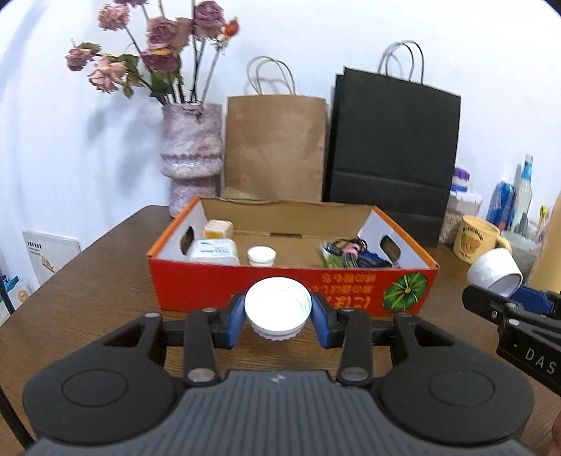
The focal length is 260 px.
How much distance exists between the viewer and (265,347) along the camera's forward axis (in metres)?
0.243

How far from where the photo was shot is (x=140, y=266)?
1.157ft

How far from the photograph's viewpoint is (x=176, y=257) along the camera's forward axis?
1.022ft

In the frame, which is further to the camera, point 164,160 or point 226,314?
point 164,160

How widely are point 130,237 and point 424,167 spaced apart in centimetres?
57.7

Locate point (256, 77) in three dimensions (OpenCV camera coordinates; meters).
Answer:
(-0.050, -0.344, 0.499)

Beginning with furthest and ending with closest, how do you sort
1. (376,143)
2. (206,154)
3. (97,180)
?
(97,180) → (206,154) → (376,143)

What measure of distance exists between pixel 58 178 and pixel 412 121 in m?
1.003

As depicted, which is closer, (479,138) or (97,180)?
(479,138)

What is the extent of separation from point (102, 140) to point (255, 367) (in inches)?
27.64

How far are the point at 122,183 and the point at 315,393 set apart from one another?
0.739 meters

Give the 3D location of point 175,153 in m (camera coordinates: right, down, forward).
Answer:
(-0.196, -0.152, 0.449)

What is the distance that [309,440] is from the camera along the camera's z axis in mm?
38

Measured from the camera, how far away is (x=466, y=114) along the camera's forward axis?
48.1 centimetres

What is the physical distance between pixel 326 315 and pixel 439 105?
1.618 feet

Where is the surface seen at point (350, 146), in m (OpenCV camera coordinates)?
(0.128, -0.160, 0.445)

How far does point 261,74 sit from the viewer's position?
49.6 cm

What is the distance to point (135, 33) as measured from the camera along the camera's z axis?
442 millimetres

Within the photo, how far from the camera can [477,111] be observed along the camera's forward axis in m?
0.472

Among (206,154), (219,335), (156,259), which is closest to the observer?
(219,335)

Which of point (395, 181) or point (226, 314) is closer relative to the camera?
point (226, 314)

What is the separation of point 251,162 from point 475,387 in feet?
1.706

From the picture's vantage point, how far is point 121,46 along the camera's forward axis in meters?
0.458
